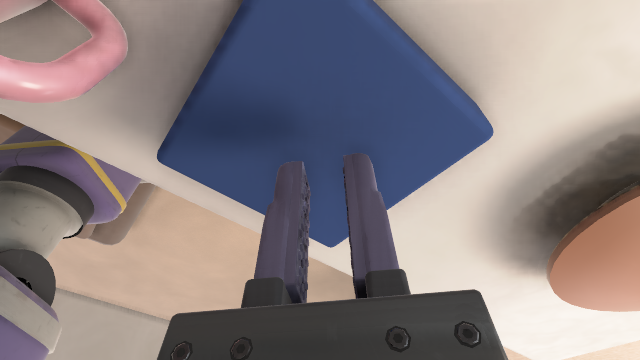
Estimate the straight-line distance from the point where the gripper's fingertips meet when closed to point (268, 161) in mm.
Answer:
38

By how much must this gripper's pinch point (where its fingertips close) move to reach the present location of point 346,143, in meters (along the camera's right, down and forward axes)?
(0.010, -0.014, 0.017)

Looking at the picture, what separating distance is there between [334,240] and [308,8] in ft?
0.438

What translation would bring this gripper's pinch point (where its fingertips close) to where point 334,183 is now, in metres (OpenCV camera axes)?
(0.005, 0.005, 0.035)

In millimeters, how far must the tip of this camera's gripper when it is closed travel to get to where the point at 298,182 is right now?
18

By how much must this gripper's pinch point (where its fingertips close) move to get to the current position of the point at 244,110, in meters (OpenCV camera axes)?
(-0.035, -0.027, 0.006)

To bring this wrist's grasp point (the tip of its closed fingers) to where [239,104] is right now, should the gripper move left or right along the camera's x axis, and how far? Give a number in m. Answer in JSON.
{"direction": "left", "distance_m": 0.037}

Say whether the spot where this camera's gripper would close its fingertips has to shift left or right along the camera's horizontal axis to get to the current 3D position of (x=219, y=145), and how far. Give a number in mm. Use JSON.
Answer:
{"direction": "left", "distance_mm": 50}

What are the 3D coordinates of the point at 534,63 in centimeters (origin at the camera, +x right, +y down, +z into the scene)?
(10.3, -5.6, 15.0)

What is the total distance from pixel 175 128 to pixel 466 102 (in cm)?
13.1

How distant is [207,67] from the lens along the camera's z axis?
0.414 feet

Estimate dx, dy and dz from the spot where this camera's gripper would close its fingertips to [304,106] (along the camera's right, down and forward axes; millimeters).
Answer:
(-9, -29, 4)

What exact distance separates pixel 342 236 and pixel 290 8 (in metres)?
0.131

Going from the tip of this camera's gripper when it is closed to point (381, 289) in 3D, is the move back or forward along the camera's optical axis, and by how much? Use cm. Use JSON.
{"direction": "back", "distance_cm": 5.3}

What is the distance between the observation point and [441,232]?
239 mm

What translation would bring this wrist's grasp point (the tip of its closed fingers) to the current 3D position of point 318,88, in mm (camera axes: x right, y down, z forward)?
(-3, -35, -1)

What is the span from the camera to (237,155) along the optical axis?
0.504ft

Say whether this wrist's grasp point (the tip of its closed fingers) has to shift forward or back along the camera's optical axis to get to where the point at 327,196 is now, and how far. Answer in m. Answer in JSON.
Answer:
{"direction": "forward", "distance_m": 0.041}

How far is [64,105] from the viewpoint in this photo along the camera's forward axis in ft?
0.560

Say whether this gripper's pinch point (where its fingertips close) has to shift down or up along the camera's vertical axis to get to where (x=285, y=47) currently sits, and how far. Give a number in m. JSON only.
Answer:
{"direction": "up", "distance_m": 0.047}
